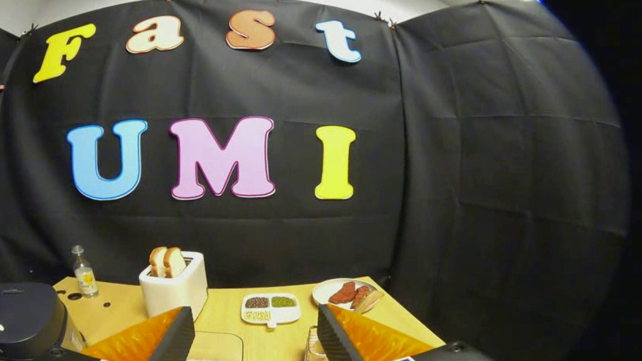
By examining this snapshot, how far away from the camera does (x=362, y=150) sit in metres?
1.036

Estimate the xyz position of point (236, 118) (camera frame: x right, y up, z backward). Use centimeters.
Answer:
(-28.2, 24.9, -81.8)

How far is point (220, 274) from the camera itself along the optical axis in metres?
0.785

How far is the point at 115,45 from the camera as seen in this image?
603 mm

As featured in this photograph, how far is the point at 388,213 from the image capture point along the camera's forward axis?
3.565 ft

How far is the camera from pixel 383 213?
42.32 inches

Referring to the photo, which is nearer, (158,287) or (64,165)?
(158,287)

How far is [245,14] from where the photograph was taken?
2.785 feet

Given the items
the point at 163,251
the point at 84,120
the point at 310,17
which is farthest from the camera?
the point at 310,17

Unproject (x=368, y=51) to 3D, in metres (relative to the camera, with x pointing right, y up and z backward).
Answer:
(0.285, 0.734, -1.120)

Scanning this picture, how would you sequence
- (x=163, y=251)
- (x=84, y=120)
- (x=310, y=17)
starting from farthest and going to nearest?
(x=310, y=17)
(x=84, y=120)
(x=163, y=251)

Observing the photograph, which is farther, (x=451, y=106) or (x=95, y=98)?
(x=451, y=106)

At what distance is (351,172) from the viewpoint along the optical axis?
101.0 centimetres

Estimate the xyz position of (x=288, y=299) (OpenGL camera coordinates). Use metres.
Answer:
(-0.077, -0.388, -0.653)

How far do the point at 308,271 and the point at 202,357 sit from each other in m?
0.627

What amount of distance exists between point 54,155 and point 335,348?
1.044m

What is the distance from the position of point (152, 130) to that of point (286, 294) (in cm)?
75.0

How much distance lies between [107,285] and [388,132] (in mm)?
1322

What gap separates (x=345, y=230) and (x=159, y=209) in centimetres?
70.2

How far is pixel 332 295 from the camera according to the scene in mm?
678

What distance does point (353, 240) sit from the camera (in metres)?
1.009

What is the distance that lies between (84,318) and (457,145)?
1.495 m
